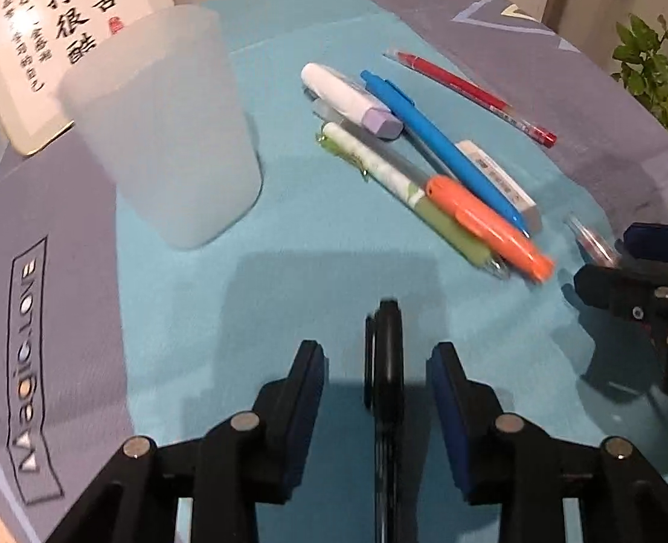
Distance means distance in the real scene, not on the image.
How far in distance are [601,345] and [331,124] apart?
176 mm

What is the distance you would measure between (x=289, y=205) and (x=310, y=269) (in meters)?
0.04

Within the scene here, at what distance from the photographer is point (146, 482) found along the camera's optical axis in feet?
0.20

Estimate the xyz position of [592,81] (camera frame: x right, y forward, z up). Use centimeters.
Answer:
(20.9, 22.1, 15.8)

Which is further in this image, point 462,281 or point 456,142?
point 456,142

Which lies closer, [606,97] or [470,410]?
[470,410]

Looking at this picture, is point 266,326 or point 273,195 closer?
point 266,326

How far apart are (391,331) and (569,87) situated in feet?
0.80

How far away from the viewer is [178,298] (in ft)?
0.54

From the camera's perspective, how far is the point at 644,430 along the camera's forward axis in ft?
0.35

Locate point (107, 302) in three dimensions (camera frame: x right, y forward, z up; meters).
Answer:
(-0.118, 0.166, -0.017)

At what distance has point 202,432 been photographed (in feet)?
0.43

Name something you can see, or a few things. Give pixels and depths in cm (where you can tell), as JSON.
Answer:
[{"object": "framed sign", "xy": [61, 4]}, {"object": "black pen", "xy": [387, 439], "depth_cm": 11.6}, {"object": "frosted cup", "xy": [170, 125], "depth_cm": 11.7}]

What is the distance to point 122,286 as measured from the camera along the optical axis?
169mm

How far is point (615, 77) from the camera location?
35.3 cm

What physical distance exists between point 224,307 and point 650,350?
0.20 m

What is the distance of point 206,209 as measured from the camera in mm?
161

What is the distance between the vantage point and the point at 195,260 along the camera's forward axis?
172 millimetres
